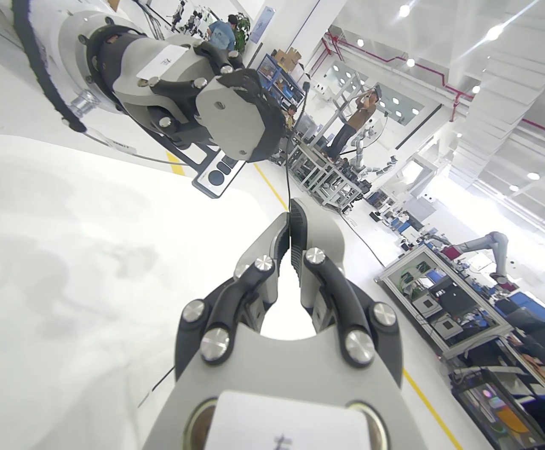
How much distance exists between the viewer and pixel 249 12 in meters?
4.862

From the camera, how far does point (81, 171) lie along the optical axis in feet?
1.184

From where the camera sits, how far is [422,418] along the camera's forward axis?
1.482 m

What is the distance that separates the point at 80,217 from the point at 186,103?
1.102 feet

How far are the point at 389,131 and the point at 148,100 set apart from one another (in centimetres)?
741.6

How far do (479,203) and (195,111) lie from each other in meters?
7.493

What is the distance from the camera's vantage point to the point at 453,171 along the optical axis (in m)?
5.886

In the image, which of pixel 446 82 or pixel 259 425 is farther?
pixel 446 82

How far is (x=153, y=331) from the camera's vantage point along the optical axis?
26.5cm

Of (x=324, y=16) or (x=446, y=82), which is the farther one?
(x=446, y=82)

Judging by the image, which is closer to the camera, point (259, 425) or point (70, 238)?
point (259, 425)

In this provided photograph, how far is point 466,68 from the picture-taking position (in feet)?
13.505

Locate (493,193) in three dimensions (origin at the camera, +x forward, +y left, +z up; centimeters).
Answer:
(547.3, -589.3, 49.8)

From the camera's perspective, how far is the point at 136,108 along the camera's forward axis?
0.455 feet

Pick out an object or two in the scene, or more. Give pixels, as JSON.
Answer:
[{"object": "tie", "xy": [288, 170]}]

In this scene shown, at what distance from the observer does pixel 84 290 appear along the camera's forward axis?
9.74 inches

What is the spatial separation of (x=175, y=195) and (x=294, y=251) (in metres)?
0.480

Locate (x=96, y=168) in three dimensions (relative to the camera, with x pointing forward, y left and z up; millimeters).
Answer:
(388, 395, 86)
